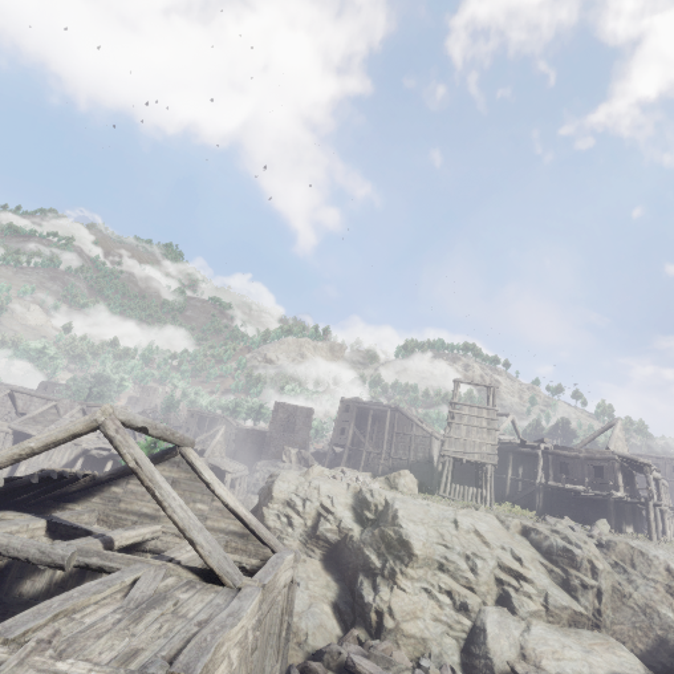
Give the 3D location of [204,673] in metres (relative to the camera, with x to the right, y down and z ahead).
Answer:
(-1.76, 4.58, 6.06)

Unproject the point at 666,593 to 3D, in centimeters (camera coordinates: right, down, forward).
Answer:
(1608, 1258, 2029)

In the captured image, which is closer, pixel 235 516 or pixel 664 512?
pixel 235 516

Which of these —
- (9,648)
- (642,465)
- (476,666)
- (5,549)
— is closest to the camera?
(9,648)

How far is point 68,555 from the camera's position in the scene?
992cm

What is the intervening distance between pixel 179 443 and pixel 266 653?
21.9ft

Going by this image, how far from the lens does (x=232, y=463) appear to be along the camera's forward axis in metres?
44.0

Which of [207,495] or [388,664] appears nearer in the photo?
[207,495]

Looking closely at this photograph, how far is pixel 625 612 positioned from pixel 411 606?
1098 centimetres

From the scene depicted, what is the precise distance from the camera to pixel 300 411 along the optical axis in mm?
64753

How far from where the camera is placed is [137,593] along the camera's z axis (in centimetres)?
823

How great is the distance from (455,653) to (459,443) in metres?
13.7

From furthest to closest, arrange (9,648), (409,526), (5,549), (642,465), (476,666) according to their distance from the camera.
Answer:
(642,465) → (409,526) → (476,666) → (5,549) → (9,648)

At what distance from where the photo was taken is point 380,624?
18.2 m

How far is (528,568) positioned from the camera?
2001cm

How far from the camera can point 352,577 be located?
2122 cm

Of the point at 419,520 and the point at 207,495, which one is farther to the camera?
the point at 419,520

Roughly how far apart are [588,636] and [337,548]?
12.1 m

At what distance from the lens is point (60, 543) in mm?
10406

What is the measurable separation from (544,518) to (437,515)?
24.4 ft

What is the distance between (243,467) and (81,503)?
32311 millimetres

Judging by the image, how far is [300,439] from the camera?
63562 mm

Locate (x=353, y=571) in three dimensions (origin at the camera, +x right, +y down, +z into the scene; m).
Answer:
(0.90, 11.55, 21.25)
